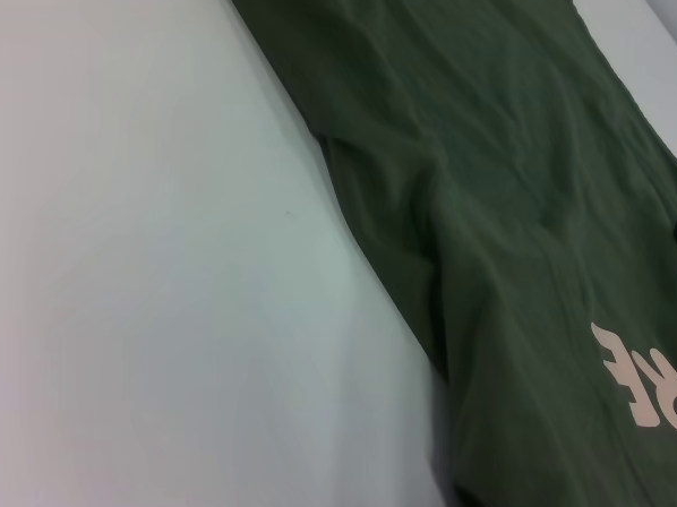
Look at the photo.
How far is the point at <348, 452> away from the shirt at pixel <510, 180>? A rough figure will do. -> 23 cm.
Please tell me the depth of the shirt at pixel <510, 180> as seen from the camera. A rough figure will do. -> 39 cm.
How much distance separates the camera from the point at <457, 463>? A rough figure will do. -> 24 cm.
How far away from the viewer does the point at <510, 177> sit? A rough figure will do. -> 40 cm.
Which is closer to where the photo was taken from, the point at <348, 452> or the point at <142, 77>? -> The point at <348, 452>.
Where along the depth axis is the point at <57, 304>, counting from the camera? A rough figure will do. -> 18 cm.
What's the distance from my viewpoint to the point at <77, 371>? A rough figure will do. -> 18 cm.
